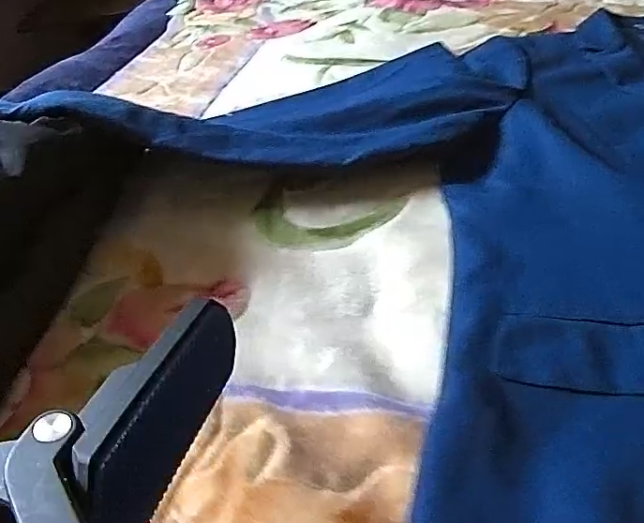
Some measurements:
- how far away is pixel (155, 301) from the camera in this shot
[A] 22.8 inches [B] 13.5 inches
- [B] 13.5 inches
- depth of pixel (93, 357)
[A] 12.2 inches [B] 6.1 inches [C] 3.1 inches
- [A] 12.2 inches
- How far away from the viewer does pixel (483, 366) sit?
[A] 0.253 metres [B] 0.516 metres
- [A] 0.253 metres
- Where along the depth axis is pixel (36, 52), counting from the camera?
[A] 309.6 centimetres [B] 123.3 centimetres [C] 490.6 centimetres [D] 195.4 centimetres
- [B] 123.3 centimetres
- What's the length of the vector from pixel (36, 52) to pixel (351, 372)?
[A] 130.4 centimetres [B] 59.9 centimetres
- [A] 130.4 centimetres
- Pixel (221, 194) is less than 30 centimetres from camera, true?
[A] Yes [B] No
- [B] No
